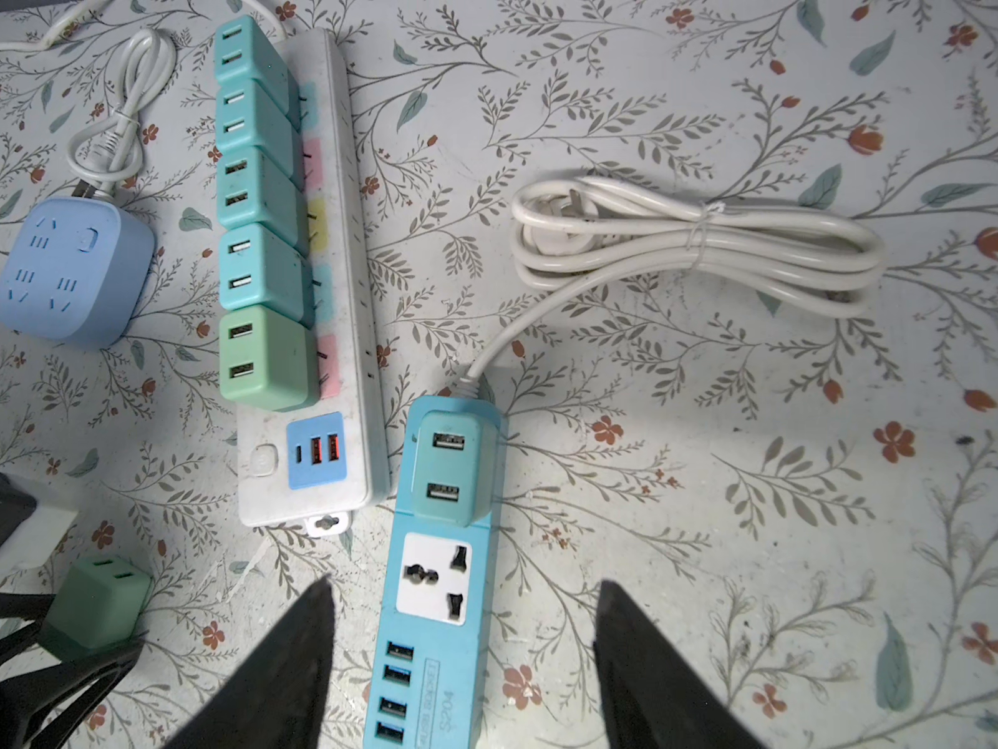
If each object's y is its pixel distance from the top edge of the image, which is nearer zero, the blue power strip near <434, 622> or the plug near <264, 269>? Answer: the plug
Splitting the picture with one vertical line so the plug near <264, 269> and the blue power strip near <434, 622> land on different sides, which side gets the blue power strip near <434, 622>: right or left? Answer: right
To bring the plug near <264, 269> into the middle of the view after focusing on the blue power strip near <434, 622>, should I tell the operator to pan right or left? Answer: left
